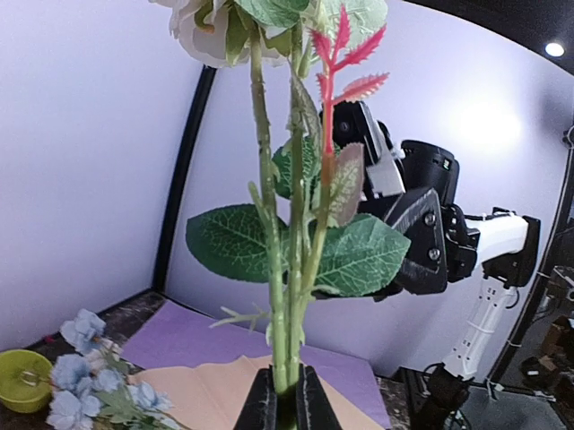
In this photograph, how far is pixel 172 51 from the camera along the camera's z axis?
614 mm

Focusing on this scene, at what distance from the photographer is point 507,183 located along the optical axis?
2.002 ft

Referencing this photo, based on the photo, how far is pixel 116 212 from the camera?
61.4 centimetres

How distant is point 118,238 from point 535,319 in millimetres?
1083

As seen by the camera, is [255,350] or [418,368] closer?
[255,350]

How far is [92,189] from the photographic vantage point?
0.523 m

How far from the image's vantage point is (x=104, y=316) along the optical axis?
589 millimetres

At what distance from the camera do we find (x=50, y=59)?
1.098 ft

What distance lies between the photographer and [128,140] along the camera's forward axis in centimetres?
58.7

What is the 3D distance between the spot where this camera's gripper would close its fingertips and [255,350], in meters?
0.621

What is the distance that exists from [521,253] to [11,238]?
32.10 inches

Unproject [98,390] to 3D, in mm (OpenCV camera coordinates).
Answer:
(-231, 223, 302)

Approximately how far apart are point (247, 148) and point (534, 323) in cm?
92.2

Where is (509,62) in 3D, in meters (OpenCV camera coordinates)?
(0.595, -0.397, 0.568)

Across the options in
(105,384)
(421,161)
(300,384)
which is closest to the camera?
(300,384)

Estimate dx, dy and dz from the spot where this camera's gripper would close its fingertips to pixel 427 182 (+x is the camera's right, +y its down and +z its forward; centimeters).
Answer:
(13.3, -8.5, 16.6)

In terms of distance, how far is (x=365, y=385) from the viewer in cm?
61.4

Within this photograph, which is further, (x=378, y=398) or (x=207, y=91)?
(x=207, y=91)

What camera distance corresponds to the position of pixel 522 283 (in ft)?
1.287

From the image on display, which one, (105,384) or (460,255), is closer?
(460,255)

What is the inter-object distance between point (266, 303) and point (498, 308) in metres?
0.561

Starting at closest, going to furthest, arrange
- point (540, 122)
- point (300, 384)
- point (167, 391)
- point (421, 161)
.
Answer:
point (300, 384) < point (421, 161) < point (167, 391) < point (540, 122)

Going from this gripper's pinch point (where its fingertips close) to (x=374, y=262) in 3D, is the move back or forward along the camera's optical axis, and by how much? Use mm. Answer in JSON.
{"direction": "forward", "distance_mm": 27}

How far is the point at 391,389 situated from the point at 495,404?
31.8 cm

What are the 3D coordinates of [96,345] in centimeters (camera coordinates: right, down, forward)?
(-25.0, 17.7, 34.5)

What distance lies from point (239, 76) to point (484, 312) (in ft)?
2.595

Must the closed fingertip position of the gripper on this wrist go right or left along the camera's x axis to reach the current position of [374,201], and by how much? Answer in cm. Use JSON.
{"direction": "right", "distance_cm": 6.2}
